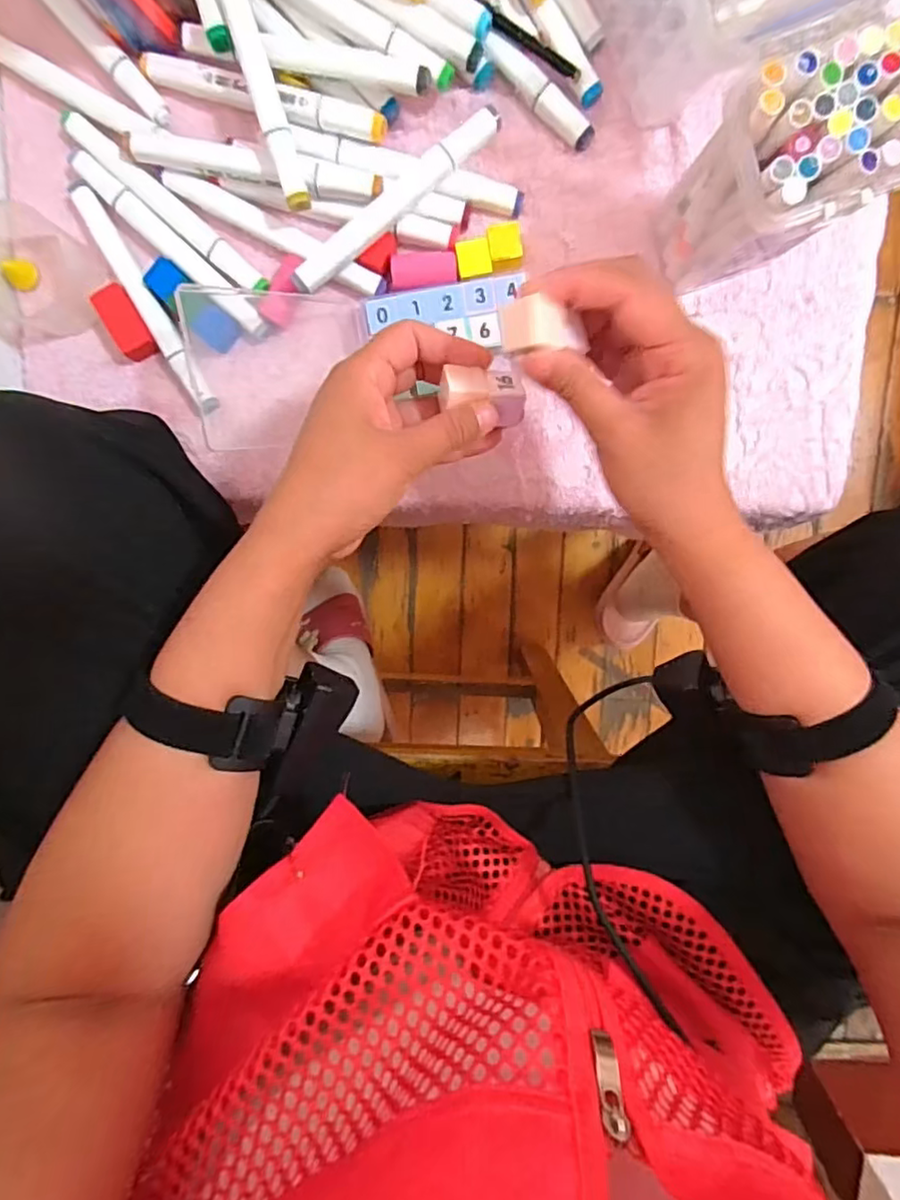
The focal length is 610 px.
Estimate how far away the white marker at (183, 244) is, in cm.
37.5
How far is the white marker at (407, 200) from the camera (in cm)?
36.2
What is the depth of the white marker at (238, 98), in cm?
35.7
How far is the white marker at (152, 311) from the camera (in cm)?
38.7
